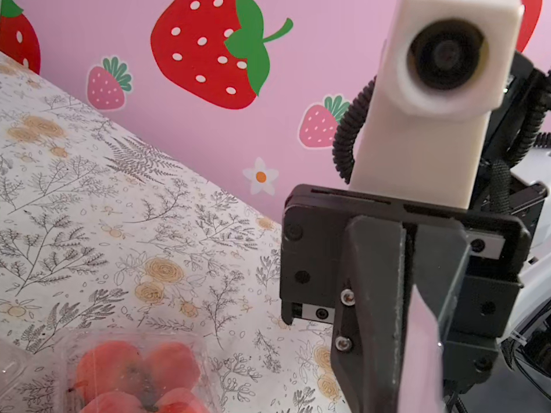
viewer distance to the point at x=387, y=298: 4 in
the small peach-pink box @ x=138, y=404 camera range: 10 in
range to the point at x=161, y=172: 24 in
